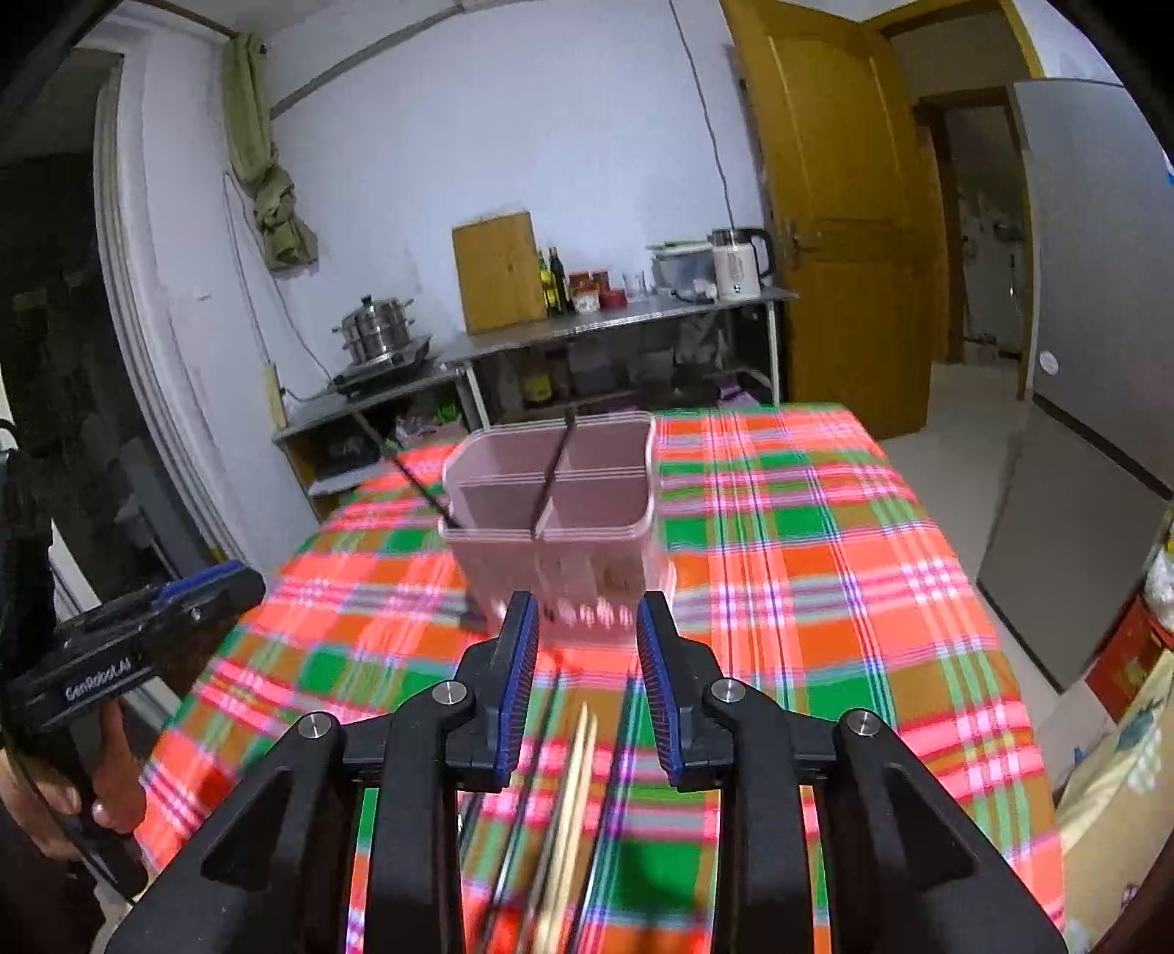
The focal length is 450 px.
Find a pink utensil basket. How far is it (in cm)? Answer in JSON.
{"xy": [593, 558], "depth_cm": 27.4}
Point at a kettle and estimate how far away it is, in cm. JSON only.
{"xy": [735, 256], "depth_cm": 121.4}
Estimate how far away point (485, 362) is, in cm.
155.6
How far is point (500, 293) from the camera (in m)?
1.574
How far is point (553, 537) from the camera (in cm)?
27.0
